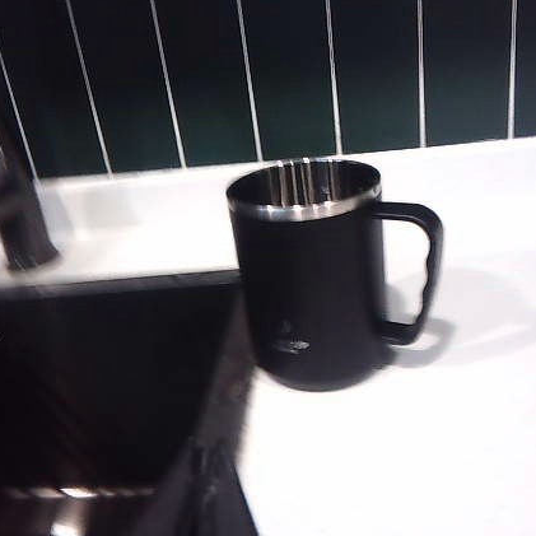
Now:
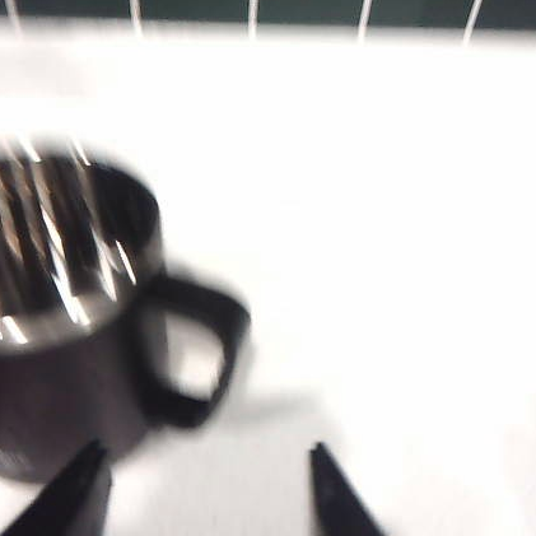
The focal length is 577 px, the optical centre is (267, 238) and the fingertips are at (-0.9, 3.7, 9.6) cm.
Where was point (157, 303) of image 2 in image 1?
[376, 220]
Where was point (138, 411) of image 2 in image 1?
[367, 325]
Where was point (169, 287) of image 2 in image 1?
[384, 205]
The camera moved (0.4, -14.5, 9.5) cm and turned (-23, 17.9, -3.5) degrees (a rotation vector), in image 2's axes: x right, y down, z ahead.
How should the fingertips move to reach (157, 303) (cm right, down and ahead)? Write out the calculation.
In image 1: (376, 220)
Lens distortion: small
With the camera's turn undone = (376, 220) rotated by (23, -17.9, 3.5) degrees = (202, -27)
Parallax in y = -27 - 303 = -330 px
Pixels from centre = -27 - 238 = -265 px
Depth = (focal length × move down - pixels from centre × move ahead) / parallax = (577 × (-14.5) - (-265) × 9.5) / (-330) = (-8366.5 - (-2517.5)) / (-330) = -5849 / (-330) = 17.7 cm
Right of the camera = (x - centre x) × depth / focal length = (157 - 267) × 17.7 / 577 = -3.4 cm
Down from the camera = (y - centre y) × depth / focal length = (303 - 238) × 17.7 / 577 = 2.0 cm
From the fingertips = (right, down, depth) - fingertips = (-3.4, 2.0, 17.7) - (-0.9, 3.7, 9.6) = (-2.5, -1.7, 8.1) cm
Is that point where the fingertips would close? no
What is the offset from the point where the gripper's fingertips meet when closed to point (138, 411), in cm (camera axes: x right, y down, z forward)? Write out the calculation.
In image 1: (367, 325)
Lens distortion: small
With the camera's turn undone = (367, 325) rotated by (23, -17.9, 3.5) degrees = (185, 88)
Parallax in y = 88 - 411 = -323 px
Pixels from centre = 88 - 238 = -150 px
Depth = (focal length × move down - pixels from centre × move ahead) / parallax = (577 × (-14.5) - (-150) × 9.5) / (-323) = (-8366.5 - (-1425)) / (-323) = -6941.5 / (-323) = 21.5 cm
Right of the camera = (x - centre x) × depth / focal length = (138 - 267) × 21.5 / 577 = -4.8 cm
Down from the camera = (y - centre y) × depth / focal length = (411 - 238) × 21.5 / 577 = 6.4 cm
From the fingertips = (right, down, depth) - fingertips = (-4.8, 6.4, 21.5) - (-0.9, 3.7, 9.6) = (-3.9, 2.7, 11.9) cm
Is that point where the fingertips would close? no
